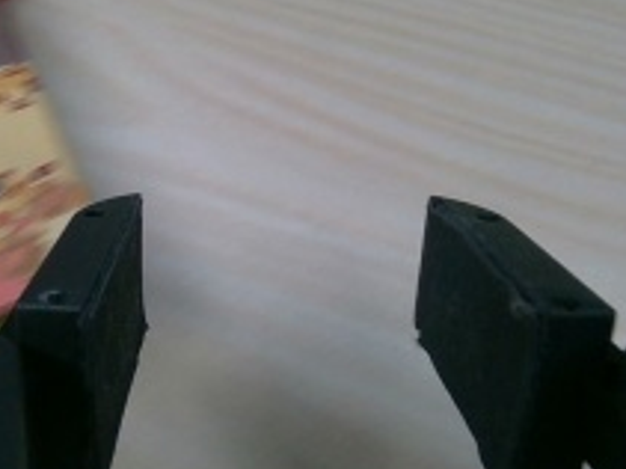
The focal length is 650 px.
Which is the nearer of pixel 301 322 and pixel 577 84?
pixel 301 322

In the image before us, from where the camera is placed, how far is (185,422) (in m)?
0.128

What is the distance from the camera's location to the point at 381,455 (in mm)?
128

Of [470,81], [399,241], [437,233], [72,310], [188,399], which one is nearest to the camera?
[72,310]

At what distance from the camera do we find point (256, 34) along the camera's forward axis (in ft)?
0.607

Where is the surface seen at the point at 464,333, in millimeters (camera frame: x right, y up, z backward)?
(20, -13, -91)

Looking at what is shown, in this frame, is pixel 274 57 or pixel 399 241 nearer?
pixel 399 241

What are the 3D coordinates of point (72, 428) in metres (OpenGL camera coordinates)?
(-0.027, -0.022, -0.070)

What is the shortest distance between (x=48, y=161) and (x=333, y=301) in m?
0.067

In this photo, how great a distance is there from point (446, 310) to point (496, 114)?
9.4cm

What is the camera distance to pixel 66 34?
0.594 ft

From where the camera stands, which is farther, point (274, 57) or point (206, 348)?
point (274, 57)

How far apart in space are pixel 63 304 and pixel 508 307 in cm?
5.0

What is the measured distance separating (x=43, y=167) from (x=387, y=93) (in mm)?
95

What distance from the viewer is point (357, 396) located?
13.3cm

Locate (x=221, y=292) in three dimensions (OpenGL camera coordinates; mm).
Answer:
(-21, -13, -143)

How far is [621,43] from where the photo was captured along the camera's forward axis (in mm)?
191

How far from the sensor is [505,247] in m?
0.087

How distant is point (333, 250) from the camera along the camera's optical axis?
0.150 meters

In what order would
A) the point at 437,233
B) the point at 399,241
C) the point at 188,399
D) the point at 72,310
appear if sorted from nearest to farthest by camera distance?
the point at 72,310 < the point at 437,233 < the point at 188,399 < the point at 399,241

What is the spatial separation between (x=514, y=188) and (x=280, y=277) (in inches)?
2.43

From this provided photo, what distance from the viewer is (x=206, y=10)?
0.619ft

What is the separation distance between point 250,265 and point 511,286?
0.077 meters
